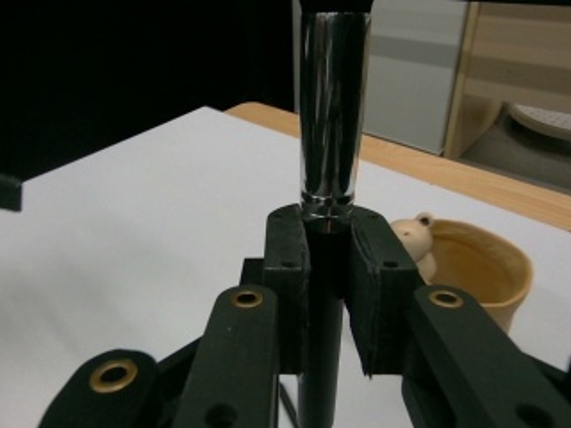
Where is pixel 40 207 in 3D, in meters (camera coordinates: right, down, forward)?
(-0.279, -0.007, 0.440)

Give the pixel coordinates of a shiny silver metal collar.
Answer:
[332,115]

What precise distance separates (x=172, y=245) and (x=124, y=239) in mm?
53

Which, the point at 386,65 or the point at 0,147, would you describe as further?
the point at 386,65

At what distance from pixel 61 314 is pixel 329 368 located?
0.294m

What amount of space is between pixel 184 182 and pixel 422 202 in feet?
0.884

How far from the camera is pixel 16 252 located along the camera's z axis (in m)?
0.379

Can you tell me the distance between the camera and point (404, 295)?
0.244ft

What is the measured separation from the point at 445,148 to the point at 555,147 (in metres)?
0.558

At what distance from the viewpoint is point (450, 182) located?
1.478 ft

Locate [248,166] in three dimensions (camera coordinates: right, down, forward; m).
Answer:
(-0.045, -0.059, 0.482)

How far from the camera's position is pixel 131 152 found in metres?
0.537

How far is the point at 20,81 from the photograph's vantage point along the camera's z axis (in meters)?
0.961

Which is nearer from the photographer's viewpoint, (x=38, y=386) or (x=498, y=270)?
(x=498, y=270)

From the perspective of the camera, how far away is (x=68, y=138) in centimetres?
108.5

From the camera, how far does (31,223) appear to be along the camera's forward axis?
1.364 ft

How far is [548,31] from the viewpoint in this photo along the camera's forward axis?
1.135 m

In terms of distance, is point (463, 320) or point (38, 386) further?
point (38, 386)
